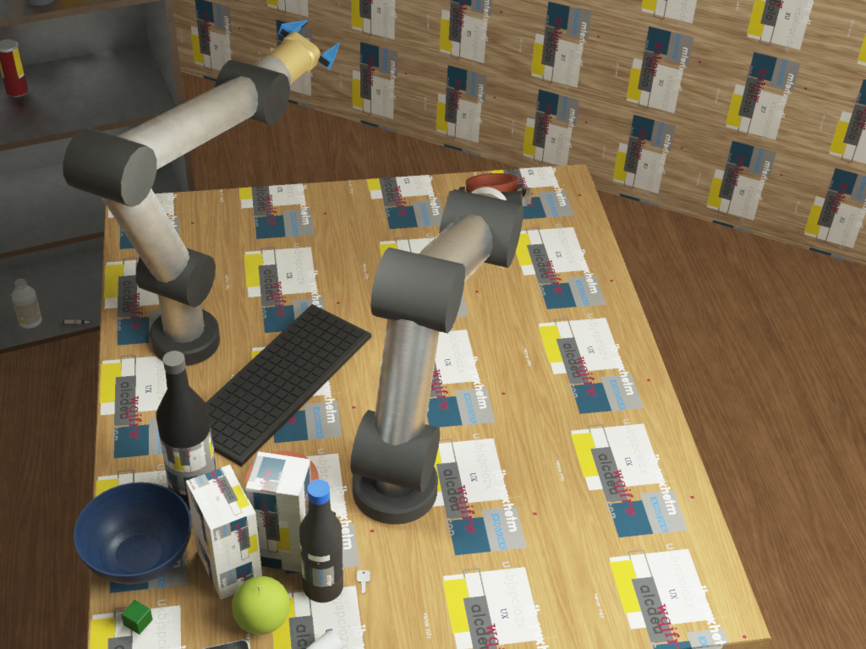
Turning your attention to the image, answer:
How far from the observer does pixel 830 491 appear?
10.388ft

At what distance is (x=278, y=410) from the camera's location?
6.940 feet

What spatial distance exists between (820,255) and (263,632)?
99.15 inches

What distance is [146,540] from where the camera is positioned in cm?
193.7

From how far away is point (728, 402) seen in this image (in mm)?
3367

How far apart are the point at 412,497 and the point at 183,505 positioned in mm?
345

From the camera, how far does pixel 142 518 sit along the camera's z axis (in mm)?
1953

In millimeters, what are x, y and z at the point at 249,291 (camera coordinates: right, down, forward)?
(-336, -61, 2342)

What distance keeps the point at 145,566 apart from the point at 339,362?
0.497m

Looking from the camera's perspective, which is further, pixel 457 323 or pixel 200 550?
pixel 457 323

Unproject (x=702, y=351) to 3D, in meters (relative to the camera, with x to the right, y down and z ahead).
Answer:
(0.735, 0.075, 3.498)

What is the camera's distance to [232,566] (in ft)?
6.008

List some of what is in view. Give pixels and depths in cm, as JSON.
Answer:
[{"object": "box", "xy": [279, 507], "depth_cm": 180.5}, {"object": "bottle", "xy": [183, 428], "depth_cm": 185.3}]

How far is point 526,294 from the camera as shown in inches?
92.94

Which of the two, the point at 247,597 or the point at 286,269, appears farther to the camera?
the point at 286,269

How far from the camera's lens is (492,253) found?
1.973 metres

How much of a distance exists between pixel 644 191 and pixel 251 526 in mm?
2414

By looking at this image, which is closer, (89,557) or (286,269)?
(89,557)
